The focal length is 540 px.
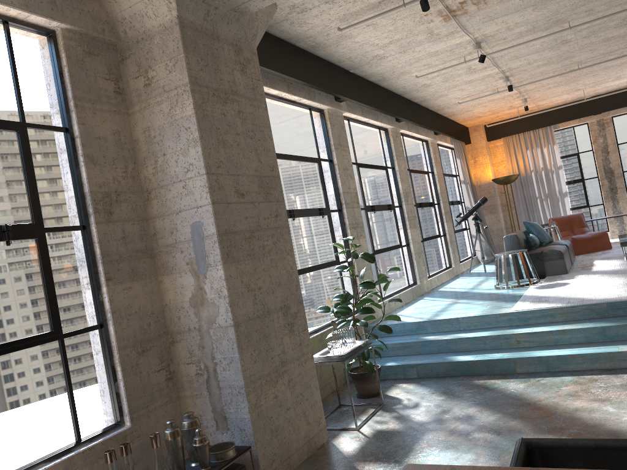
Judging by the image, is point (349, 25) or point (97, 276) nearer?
point (97, 276)

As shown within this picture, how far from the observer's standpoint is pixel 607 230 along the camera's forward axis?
12.3 meters

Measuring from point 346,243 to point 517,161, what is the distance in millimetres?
7943

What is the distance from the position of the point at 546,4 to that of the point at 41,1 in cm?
511

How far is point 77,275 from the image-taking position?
330 cm

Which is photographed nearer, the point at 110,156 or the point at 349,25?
the point at 110,156

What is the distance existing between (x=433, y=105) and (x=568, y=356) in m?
6.19

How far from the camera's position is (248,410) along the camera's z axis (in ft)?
11.4

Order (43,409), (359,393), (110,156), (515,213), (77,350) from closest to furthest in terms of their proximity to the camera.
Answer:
(43,409), (77,350), (110,156), (359,393), (515,213)

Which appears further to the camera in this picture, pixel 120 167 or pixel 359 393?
pixel 359 393

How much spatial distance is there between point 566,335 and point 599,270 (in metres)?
2.94

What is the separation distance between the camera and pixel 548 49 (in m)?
7.74

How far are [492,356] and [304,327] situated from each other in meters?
2.10

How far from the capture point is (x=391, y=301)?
508cm

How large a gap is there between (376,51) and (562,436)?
465 cm

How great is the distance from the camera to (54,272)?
317cm

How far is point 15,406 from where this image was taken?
284 cm

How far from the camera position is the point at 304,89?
610 cm

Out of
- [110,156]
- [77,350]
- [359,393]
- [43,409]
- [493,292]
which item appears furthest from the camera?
[493,292]

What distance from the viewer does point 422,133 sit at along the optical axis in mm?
9992

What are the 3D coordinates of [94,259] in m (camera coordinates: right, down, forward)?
(-1.37, 0.16, 3.40)

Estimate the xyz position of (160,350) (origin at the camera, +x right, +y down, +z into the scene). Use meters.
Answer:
(-1.04, 0.78, 3.68)

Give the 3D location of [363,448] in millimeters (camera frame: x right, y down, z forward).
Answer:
(362, 1551, 3936)
